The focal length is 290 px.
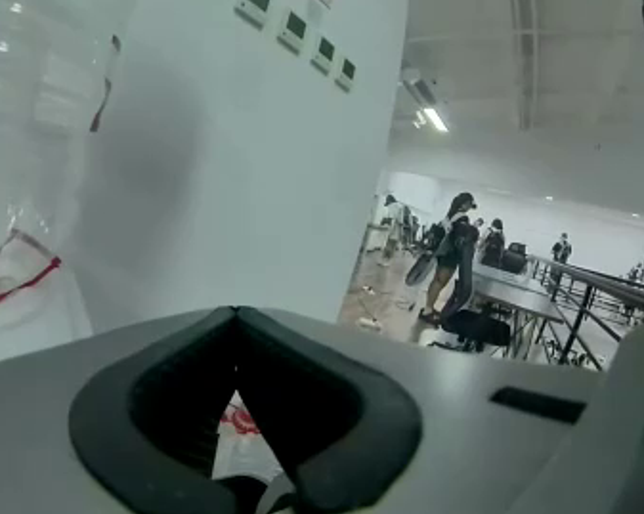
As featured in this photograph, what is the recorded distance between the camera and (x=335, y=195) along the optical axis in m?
0.915

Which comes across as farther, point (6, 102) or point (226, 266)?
point (226, 266)

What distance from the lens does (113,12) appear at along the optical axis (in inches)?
5.56

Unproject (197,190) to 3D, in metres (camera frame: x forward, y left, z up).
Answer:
(0.511, 0.238, 0.124)

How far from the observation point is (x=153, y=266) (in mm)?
495

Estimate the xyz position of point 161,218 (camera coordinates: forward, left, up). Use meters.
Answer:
(0.471, 0.290, 0.059)

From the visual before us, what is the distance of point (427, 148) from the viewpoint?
19.617 ft

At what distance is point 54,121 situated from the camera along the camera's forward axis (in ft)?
0.471

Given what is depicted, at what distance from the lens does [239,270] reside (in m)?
0.688

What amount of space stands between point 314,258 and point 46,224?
736 millimetres

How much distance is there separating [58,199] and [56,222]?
38 mm

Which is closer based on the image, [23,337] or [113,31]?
[113,31]

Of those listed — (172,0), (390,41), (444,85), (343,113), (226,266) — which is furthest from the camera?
(444,85)

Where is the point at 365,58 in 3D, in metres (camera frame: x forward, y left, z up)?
(0.827, -0.183, 0.636)

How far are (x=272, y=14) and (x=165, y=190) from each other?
465mm

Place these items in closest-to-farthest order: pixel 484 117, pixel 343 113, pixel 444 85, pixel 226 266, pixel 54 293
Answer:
1. pixel 54 293
2. pixel 226 266
3. pixel 343 113
4. pixel 444 85
5. pixel 484 117

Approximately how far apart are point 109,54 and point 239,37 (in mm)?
392

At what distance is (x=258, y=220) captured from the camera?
681 millimetres

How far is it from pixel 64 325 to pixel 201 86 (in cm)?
45.0

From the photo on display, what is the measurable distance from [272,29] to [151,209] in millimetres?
478

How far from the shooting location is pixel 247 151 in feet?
1.891

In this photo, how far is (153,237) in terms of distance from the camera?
1.551 feet

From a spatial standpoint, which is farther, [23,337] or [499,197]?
[499,197]
